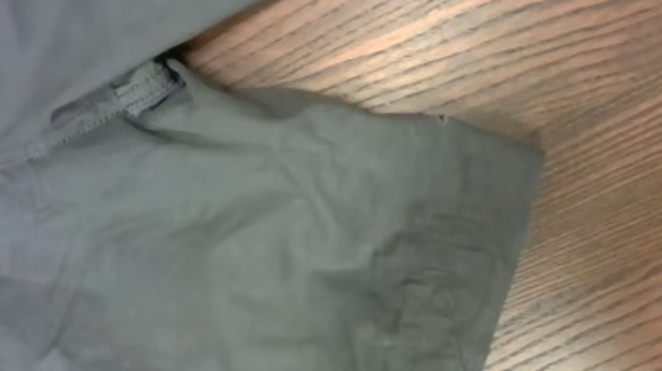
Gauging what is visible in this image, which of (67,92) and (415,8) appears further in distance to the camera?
(67,92)

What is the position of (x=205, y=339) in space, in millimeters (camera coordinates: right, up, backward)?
(-72, -90, -346)

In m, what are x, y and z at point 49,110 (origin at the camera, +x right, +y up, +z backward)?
(-0.152, 0.040, -0.349)

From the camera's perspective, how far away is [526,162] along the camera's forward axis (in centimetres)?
29.7

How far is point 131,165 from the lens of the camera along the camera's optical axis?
343mm

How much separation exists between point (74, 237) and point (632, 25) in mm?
324

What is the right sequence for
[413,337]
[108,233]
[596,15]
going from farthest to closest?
[108,233] → [413,337] → [596,15]

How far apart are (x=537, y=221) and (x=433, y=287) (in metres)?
0.07

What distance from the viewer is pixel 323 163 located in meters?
0.32

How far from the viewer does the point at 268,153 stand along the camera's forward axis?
12.83 inches

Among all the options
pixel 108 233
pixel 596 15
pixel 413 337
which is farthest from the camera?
pixel 108 233

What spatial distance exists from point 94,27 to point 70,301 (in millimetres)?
154

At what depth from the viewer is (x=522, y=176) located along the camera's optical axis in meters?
0.30

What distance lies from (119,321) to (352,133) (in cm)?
17.6

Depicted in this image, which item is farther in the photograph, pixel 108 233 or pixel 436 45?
pixel 108 233

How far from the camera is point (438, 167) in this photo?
0.31m

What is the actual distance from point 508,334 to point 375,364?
0.257 feet

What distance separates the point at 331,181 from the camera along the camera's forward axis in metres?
0.32

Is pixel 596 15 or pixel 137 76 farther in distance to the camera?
pixel 137 76

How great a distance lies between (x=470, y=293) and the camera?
313 mm

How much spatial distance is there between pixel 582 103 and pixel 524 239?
77 millimetres

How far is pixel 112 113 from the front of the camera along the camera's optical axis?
1.113 ft

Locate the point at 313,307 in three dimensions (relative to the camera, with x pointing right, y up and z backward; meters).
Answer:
(-0.009, -0.070, -0.333)
